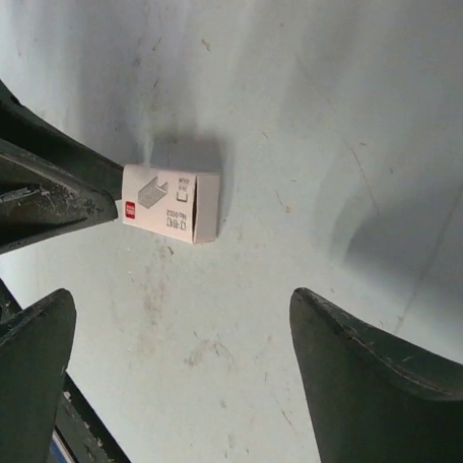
Along where the gripper points, the separation between its tips and the box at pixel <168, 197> is 6.0 centimetres.
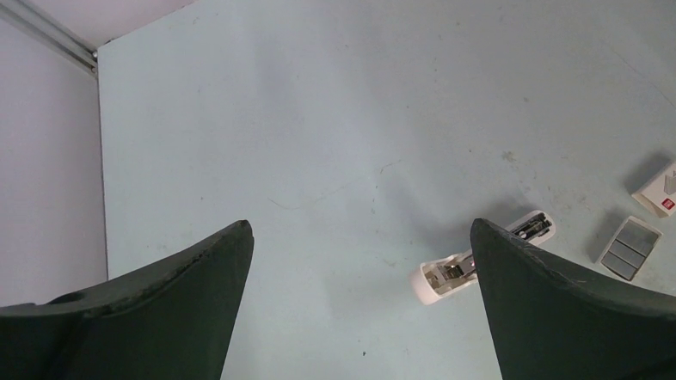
Along where the gripper points, the separation between its tips and the box at pixel <672, 186> is 12.7 centimetres.
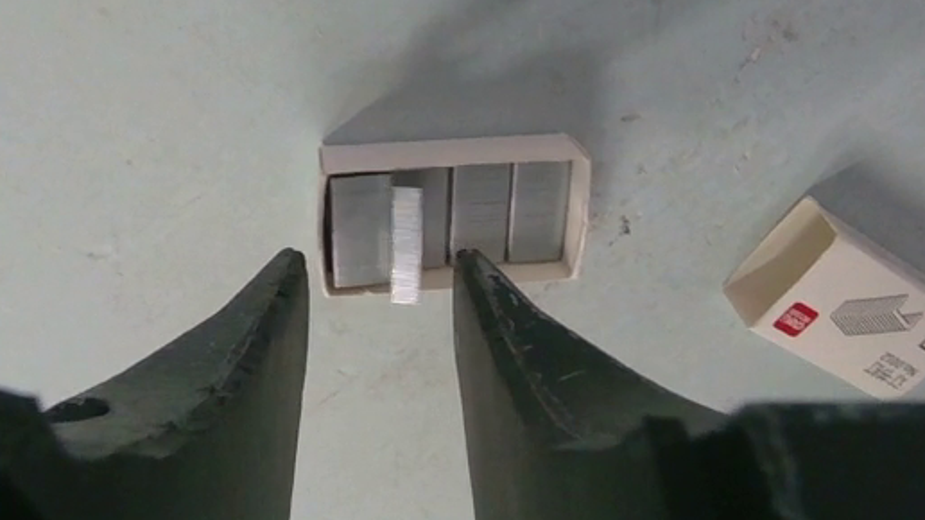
Along where the gripper points, the separation between its tips and the white printed box at pixel <820, 289> is 1.0 centimetres.
